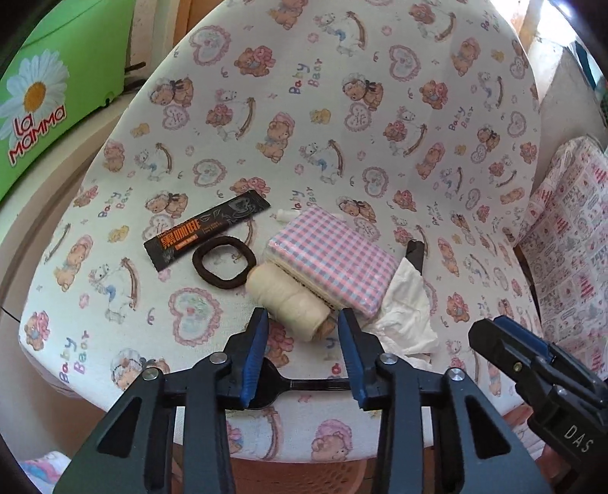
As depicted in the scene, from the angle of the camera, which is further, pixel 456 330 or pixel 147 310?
pixel 456 330

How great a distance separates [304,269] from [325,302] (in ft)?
0.068

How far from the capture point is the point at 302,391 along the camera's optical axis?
109 millimetres

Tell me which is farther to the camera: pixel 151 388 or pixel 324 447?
pixel 324 447

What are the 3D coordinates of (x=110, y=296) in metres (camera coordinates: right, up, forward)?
(-0.120, -0.027, 0.107)

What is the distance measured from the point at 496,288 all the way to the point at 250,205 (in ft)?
0.928

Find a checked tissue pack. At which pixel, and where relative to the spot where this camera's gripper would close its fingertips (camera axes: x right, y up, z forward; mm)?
(331, 258), offset (16, 32, 0)

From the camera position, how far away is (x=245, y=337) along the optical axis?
3.57 inches

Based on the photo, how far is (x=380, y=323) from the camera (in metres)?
0.117

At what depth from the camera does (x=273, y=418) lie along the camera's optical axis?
3.81 inches

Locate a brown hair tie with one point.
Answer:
(224, 262)

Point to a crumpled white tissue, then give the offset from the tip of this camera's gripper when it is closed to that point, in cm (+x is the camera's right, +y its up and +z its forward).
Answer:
[405,315], offset (6.0, -0.1, -0.8)

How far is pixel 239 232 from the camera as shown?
0.162 metres

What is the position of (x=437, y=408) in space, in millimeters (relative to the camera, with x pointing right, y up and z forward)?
(48, -55, 59)

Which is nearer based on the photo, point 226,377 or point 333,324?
point 226,377

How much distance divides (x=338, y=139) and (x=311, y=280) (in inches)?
5.78

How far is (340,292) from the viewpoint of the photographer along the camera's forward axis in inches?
4.69

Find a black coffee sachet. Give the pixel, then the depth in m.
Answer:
(207, 230), 0.149 m

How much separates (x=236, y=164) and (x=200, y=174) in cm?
3.5

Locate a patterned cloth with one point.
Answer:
(570,247)

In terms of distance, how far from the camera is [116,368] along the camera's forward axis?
86 millimetres

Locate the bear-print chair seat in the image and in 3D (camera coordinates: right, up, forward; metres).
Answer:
[342,114], at (0.036, 0.125, 0.181)

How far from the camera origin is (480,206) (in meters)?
0.270
